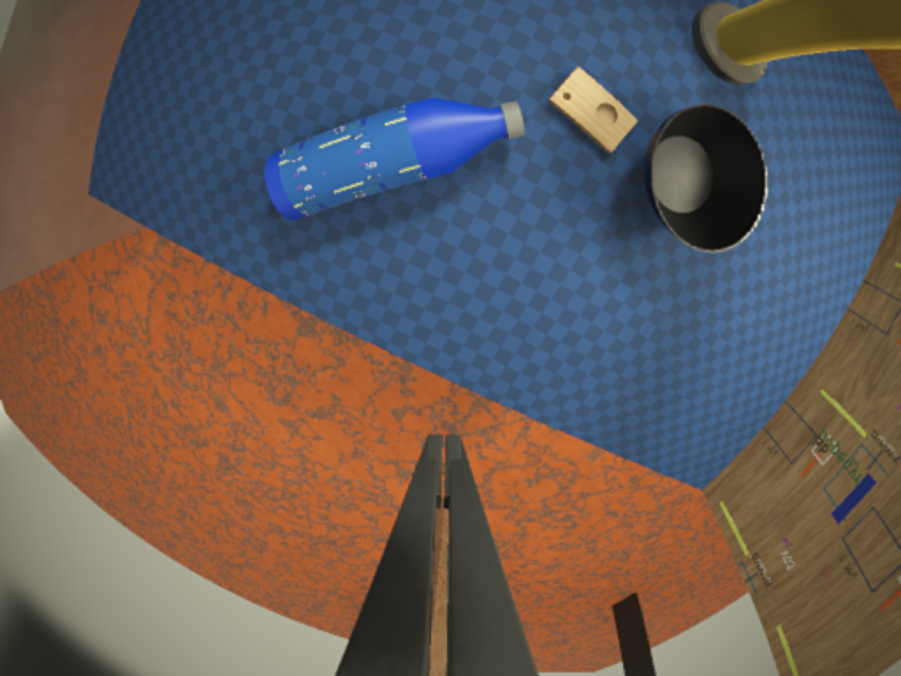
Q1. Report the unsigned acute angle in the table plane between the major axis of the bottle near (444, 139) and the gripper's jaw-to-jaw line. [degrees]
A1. 16

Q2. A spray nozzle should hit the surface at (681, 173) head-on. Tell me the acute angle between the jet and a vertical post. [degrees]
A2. 0

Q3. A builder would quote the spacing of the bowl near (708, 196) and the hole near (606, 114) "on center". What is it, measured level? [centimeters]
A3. 9.6

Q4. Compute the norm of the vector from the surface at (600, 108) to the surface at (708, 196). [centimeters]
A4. 14.0

